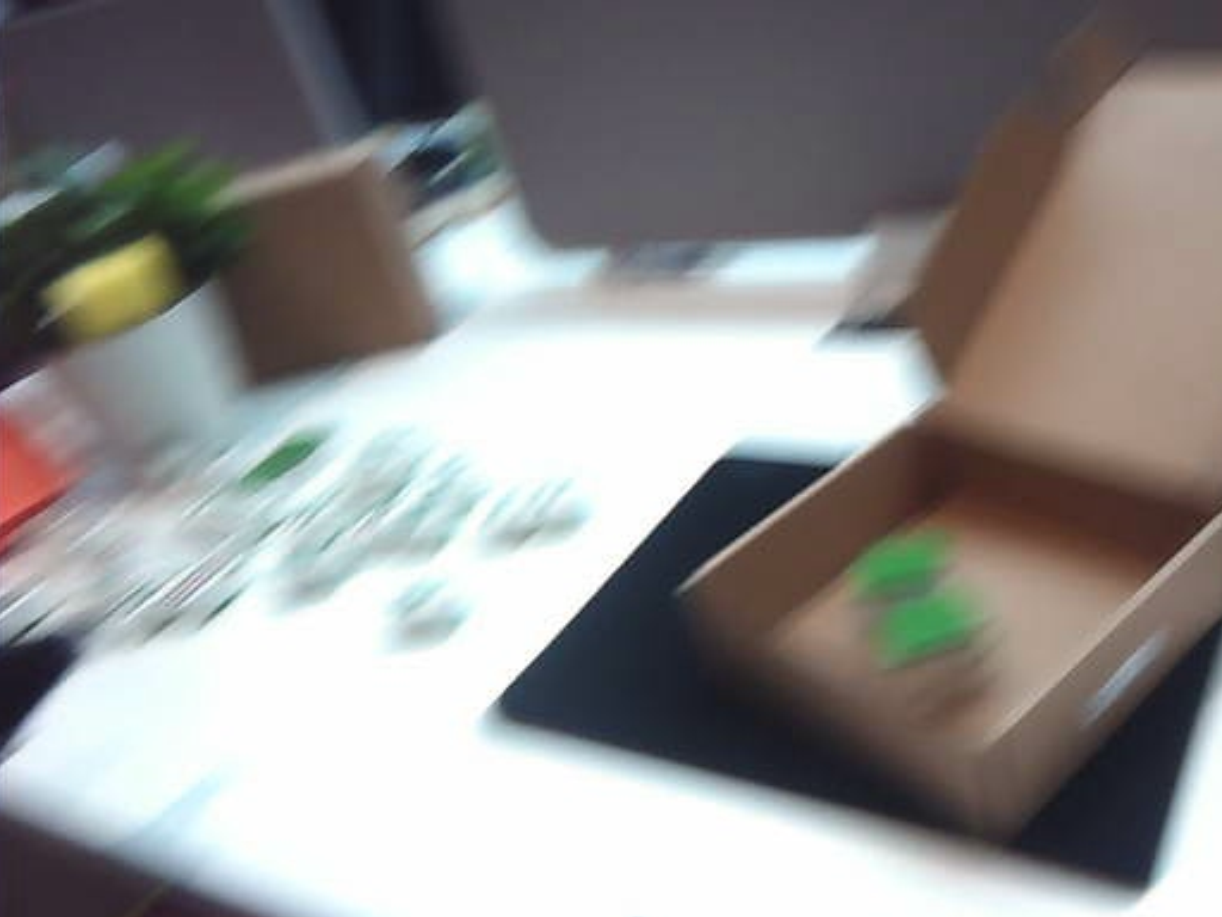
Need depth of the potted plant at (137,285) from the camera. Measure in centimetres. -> 91.0
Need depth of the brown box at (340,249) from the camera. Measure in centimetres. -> 104.6
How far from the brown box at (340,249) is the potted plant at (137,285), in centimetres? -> 19.2
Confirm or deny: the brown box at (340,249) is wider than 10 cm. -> yes
